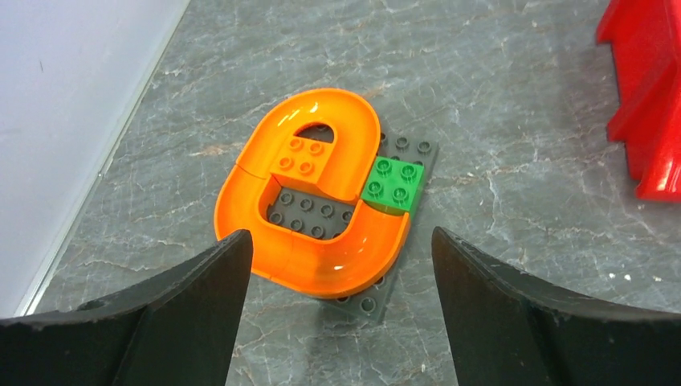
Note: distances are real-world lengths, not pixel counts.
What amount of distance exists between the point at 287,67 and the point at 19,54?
0.239m

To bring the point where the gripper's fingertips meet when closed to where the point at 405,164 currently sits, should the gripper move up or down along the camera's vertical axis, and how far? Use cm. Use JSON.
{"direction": "up", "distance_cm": 3.6}

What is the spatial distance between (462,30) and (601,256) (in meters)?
0.209

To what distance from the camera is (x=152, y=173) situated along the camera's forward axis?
30.0 centimetres

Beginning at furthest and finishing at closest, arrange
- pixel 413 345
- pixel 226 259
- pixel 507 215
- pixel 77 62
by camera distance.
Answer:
pixel 77 62
pixel 507 215
pixel 413 345
pixel 226 259

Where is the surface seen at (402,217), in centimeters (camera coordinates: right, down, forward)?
(3.4, 1.4, 20.9)

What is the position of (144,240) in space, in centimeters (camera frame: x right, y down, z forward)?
(-15.8, 3.6, 26.9)

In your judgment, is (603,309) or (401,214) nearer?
(603,309)

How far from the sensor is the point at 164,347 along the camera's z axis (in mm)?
76

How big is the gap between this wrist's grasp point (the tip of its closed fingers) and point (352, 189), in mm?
76

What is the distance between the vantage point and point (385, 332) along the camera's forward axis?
7.91 inches

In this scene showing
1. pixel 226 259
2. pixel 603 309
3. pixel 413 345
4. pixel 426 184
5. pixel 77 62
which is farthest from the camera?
pixel 77 62

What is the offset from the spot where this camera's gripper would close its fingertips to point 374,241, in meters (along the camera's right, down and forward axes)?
(0.018, 0.009, 0.053)

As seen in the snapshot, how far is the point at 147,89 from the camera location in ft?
1.166

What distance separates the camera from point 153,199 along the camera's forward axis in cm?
28.6

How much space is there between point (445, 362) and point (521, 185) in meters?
0.119

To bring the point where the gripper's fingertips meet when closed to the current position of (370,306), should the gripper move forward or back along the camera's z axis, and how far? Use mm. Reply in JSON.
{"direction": "forward", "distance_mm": 50}

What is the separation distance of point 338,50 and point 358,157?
0.463ft

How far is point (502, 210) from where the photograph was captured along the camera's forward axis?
0.218 m

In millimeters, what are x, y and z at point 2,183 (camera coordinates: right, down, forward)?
(-299, -9, 300)

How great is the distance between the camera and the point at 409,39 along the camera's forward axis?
0.305 meters

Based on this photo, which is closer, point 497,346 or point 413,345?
point 497,346

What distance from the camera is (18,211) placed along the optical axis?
0.311 metres

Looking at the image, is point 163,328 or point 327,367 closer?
point 163,328

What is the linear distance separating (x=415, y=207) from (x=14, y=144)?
35.5cm

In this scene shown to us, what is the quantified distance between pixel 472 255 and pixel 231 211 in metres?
0.167

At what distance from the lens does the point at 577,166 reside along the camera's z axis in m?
0.220
